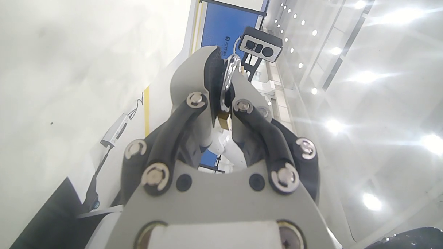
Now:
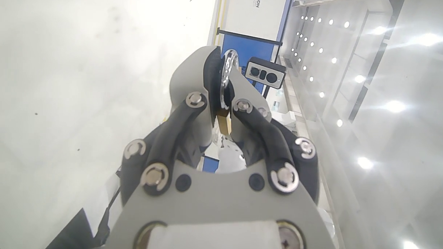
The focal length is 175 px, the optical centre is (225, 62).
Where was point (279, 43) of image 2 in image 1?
[263, 14]
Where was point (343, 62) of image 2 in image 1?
[322, 34]
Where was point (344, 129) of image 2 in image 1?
[318, 97]
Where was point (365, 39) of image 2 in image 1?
[345, 12]
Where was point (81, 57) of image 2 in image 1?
[41, 19]
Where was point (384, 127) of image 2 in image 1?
[354, 95]
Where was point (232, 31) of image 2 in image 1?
out of view
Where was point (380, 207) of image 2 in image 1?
[344, 164]
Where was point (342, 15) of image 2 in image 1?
out of view
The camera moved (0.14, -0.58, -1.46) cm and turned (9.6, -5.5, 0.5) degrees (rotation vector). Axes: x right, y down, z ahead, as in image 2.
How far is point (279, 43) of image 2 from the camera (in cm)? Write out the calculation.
Same point in image 1: (263, 14)
Lens distortion: small
With the camera's turn undone = (263, 14) rotated by (-9.6, 5.5, -0.5) degrees = (279, 43)
Shift in x = 279 − 279 = 0 px, too small to triangulate
Depth ≈ 301.7 cm
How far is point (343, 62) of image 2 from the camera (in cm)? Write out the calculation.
Same point in image 1: (322, 34)
Lens distortion: small
With the camera's turn undone = (322, 34) rotated by (-9.6, 5.5, -0.5) degrees = (344, 62)
Shift in x = 344 − 343 = 1 px, too small to triangulate
Depth ≈ 523.3 cm
